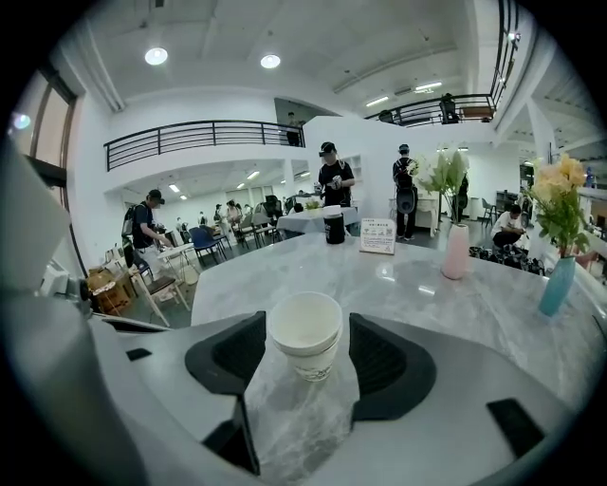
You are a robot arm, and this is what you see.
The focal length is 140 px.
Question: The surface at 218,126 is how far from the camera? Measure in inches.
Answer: 112.1in

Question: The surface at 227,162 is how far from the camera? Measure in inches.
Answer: 128.4in

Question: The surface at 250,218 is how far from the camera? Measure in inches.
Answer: 119.0in

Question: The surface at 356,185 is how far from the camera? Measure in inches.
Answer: 134.9in

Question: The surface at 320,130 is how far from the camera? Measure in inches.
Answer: 144.9in

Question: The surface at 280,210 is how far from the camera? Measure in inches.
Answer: 143.8in

